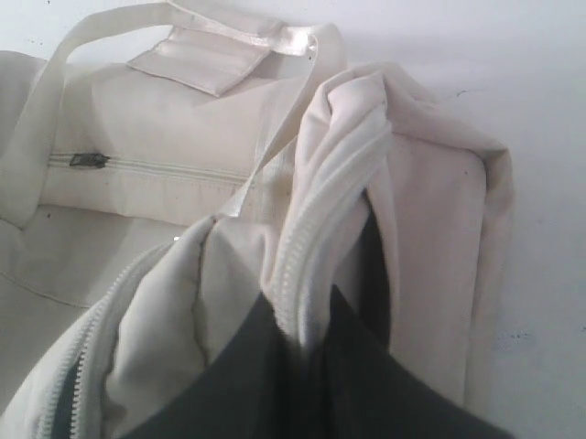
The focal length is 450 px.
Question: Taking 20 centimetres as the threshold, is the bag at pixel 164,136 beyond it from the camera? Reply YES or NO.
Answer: YES.

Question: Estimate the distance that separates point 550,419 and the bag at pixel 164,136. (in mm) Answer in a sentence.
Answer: From point 550,419 to the bag at pixel 164,136 it is 268 millimetres.

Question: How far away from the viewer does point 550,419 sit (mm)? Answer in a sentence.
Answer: Along the camera's viewing axis, point 550,419 is 213 millimetres out.

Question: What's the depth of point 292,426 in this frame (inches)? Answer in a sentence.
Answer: From where the picture was taken, point 292,426 is about 3.8 inches away.

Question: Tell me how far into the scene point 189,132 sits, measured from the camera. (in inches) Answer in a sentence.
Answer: The distance between the lens and point 189,132 is 11.7 inches.

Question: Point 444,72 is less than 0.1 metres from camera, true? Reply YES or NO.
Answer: NO.

